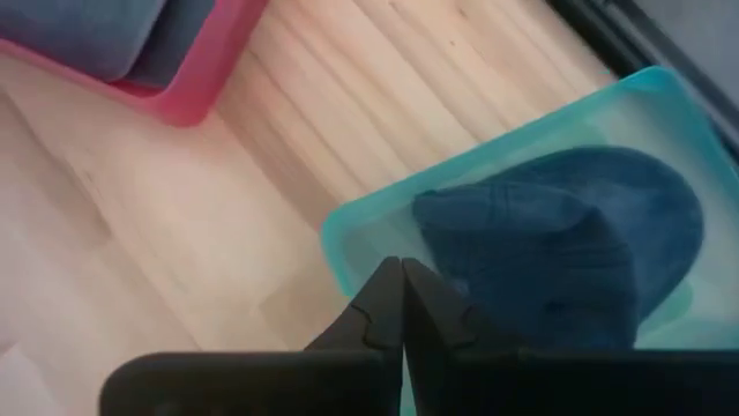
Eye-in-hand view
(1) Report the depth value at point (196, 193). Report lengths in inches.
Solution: 11.0 in
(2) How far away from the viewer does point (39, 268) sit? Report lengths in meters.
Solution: 0.263 m
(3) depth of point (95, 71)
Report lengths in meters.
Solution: 0.258 m
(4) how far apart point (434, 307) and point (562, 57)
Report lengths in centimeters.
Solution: 32.2 cm
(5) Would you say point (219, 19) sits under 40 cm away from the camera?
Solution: Yep
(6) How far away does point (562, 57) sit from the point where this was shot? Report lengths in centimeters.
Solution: 31.6 cm
